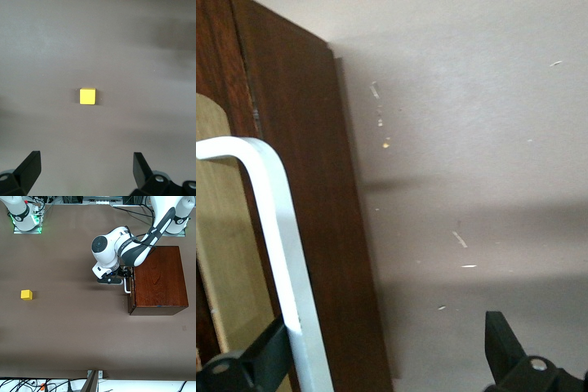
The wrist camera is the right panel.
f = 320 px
Tell me the gap between the fingertips and the handle at (271, 237). In mm, please. Just the number.

76

